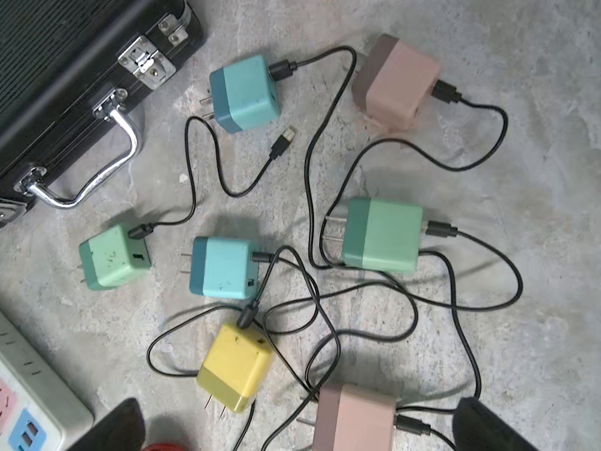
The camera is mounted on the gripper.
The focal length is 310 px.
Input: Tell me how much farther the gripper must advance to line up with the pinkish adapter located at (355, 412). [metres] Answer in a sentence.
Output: The forward offset of the pinkish adapter located at (355, 412) from the gripper's fingertips along the gripper's axis is 0.064 m.
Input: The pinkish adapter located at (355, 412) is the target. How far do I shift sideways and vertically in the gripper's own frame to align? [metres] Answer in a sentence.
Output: To center the pinkish adapter located at (355, 412) on the tool axis, the gripper moves 0.037 m to the right and 0.086 m down.
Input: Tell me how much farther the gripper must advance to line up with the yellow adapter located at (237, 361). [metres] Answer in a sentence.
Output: The forward offset of the yellow adapter located at (237, 361) from the gripper's fingertips along the gripper's axis is 0.096 m.
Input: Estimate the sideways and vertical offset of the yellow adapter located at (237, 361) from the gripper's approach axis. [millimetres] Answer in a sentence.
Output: The in-plane displacement from the gripper axis to the yellow adapter located at (237, 361) amounts to 40 mm to the left and 79 mm down.
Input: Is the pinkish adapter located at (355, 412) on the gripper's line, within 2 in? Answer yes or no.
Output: no
